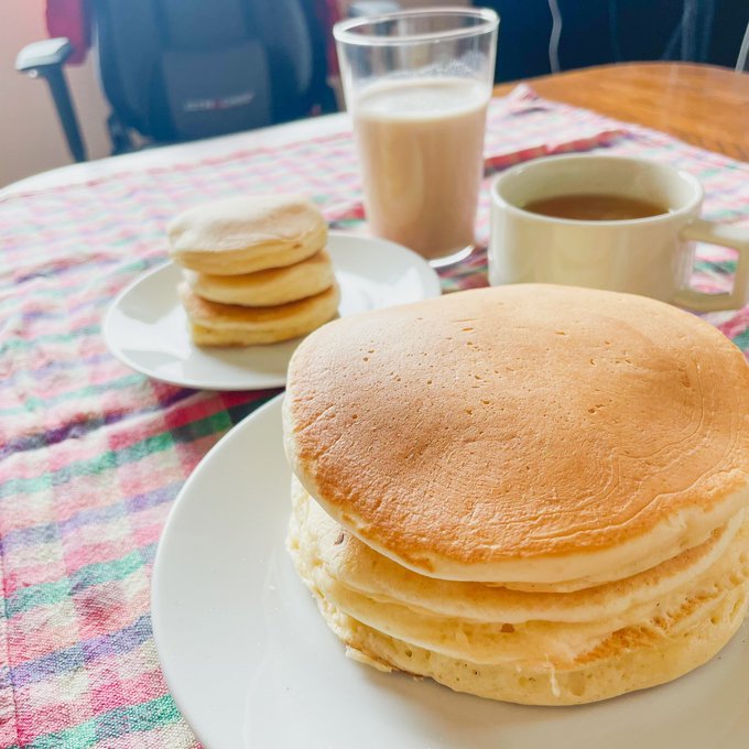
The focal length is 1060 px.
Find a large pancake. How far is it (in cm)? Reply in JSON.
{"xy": [481, 595], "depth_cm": 31.8}
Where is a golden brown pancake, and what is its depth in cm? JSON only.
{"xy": [247, 234], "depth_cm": 47.1}
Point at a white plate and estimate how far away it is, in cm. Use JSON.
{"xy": [251, 368], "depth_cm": 46.0}
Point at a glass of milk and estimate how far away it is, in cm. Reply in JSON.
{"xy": [421, 120], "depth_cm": 52.9}
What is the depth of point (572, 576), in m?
0.31
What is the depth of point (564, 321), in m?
0.36
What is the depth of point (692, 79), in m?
0.75
